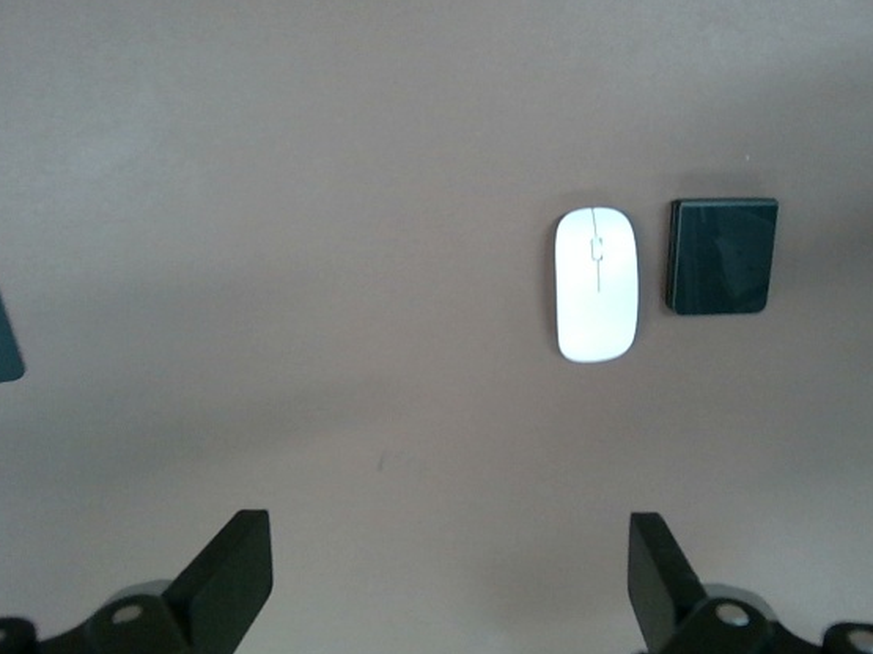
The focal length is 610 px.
If I pad the canvas so the phone ends up centred, which side needs the extra padding, left or right?
=> right
Suppose a toy car drives from the phone straight to the photo's right side. Does it have to cross the middle of the photo?
=> no
